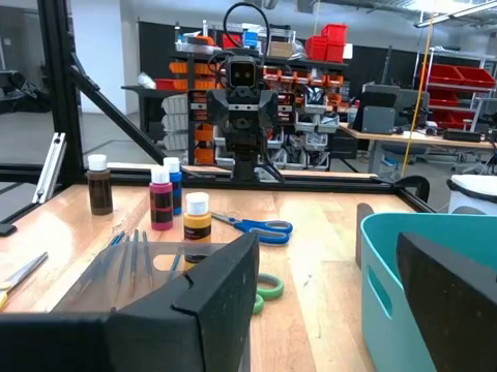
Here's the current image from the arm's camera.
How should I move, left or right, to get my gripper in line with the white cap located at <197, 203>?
Pretty sure it's left.
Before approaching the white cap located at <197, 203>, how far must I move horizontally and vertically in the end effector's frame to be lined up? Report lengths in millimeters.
It's 136 millimeters left and 111 millimeters down in the gripper's frame.
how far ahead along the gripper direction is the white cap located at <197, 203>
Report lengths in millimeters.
294 millimeters more.
